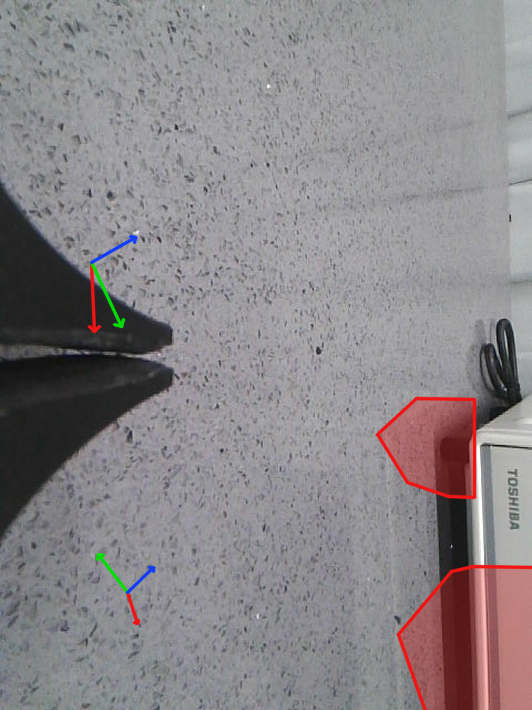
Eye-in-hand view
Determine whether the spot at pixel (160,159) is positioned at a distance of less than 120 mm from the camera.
No
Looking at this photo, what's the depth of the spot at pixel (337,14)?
280 mm
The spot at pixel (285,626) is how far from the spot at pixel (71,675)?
104 mm
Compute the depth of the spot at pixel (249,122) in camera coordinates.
219 mm
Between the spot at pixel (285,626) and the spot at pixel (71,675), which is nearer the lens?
The spot at pixel (71,675)
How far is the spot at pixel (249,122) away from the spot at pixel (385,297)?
141 mm
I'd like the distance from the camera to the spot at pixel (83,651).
153 mm
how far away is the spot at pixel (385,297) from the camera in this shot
324 mm
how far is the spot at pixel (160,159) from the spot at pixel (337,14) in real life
163 mm
